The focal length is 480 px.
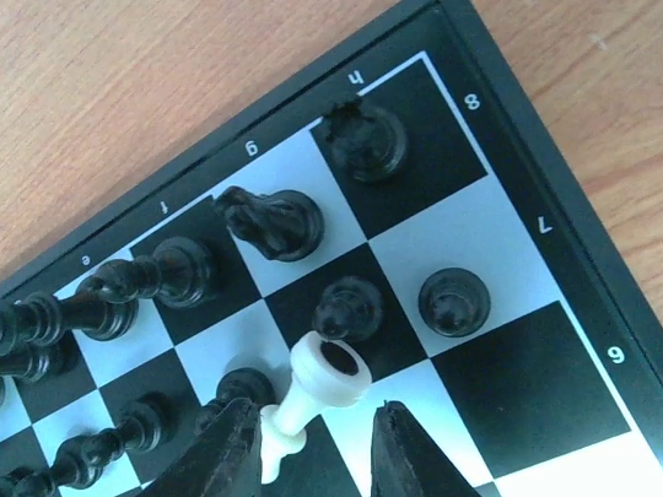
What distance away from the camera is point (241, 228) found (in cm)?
9.7

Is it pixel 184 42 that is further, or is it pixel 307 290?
pixel 184 42

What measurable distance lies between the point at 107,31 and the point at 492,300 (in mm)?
148

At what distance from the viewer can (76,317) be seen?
12.1 centimetres

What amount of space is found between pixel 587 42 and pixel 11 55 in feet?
0.613

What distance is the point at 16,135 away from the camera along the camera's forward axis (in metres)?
0.171

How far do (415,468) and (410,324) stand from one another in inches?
2.05

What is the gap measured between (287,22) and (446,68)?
54 millimetres

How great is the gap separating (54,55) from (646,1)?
178 mm

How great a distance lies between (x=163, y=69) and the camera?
0.152 metres

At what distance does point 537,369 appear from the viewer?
108 mm

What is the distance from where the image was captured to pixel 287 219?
4.23 inches

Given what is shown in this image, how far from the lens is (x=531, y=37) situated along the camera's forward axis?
12.2 centimetres

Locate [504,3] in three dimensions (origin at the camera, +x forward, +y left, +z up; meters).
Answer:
(0.123, -0.044, 0.062)

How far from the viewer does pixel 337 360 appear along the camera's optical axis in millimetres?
108

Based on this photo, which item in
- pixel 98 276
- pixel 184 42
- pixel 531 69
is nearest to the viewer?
pixel 98 276

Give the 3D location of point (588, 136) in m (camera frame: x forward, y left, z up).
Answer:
(0.119, -0.063, 0.027)

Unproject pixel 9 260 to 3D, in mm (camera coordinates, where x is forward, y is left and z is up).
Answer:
(174, 120, -5)

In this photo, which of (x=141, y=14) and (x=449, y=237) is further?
(x=141, y=14)

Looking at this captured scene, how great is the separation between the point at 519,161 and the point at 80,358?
5.34 inches

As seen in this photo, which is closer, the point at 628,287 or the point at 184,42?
the point at 628,287

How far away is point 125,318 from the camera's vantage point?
134 millimetres

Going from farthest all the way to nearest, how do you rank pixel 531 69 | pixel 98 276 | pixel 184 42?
pixel 184 42 → pixel 531 69 → pixel 98 276
